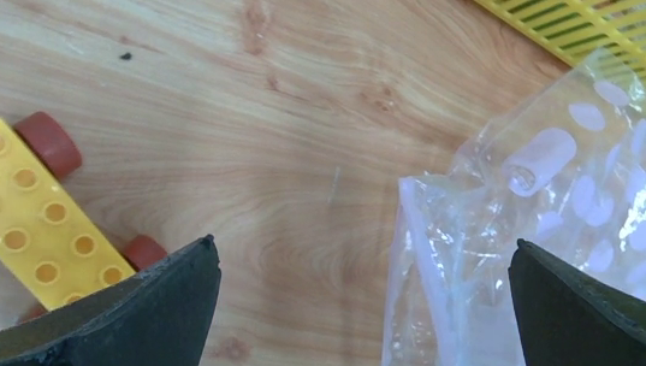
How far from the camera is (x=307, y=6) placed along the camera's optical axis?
1.003 feet

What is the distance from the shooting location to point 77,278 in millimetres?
207

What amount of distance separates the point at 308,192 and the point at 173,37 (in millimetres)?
105

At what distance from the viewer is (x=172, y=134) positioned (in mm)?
260

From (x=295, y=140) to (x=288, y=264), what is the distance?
0.068 m

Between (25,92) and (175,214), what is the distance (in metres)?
0.081

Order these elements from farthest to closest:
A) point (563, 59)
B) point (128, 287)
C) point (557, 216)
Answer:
1. point (563, 59)
2. point (557, 216)
3. point (128, 287)

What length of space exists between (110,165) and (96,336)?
0.571ft

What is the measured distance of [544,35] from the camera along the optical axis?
38.1 cm

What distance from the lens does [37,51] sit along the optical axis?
0.236 m

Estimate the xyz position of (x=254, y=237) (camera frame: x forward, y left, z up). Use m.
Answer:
(0.274, 0.035, -0.029)

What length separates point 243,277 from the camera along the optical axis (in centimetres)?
26.9

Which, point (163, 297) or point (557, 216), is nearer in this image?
point (163, 297)

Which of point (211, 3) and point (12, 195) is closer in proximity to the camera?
point (12, 195)

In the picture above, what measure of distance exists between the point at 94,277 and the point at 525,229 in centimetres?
26.5

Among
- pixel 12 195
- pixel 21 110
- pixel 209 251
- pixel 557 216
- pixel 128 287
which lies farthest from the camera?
pixel 557 216

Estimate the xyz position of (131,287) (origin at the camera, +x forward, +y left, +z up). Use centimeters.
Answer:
(10.8, 3.8, -2.1)

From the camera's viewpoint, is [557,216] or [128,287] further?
[557,216]

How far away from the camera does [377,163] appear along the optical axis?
0.319 metres

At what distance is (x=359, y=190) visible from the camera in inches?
12.18

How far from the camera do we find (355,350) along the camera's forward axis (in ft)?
0.972

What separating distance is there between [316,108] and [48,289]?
163mm

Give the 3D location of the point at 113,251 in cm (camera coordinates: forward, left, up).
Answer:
(21.5, 8.3, -2.7)
